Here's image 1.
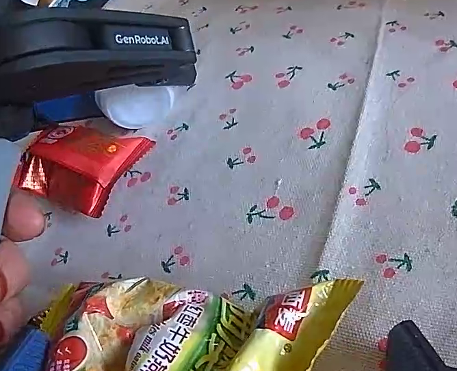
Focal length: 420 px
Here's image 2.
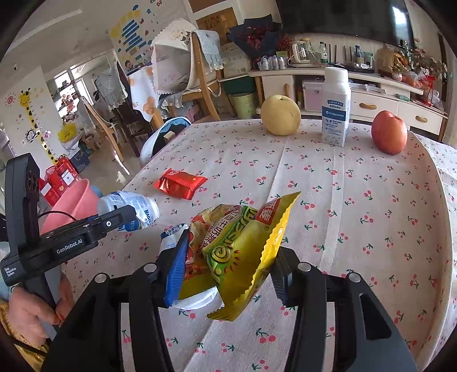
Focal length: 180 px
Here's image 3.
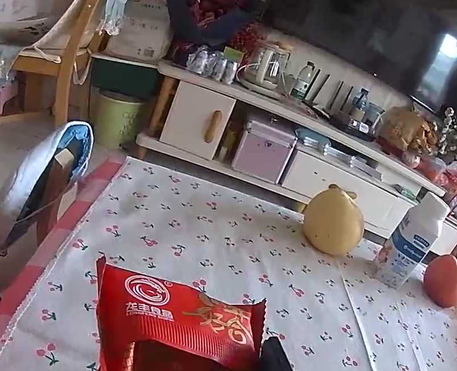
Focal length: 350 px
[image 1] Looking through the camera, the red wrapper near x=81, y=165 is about 8.0 in away.
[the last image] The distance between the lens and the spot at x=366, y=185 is 59.8 in.
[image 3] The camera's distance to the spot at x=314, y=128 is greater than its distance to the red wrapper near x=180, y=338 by 53.3 in.
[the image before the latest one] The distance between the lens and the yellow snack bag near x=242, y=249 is 3.3 in.
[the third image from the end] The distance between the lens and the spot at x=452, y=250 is 4.8 in.
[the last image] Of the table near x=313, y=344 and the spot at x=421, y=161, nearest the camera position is the table near x=313, y=344.
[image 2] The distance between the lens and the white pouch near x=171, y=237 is 7.3 in.
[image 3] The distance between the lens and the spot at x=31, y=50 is 42.8 in.
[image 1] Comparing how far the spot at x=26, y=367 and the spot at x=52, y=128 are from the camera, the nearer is the spot at x=26, y=367.
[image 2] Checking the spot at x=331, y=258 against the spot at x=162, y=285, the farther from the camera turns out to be the spot at x=331, y=258.
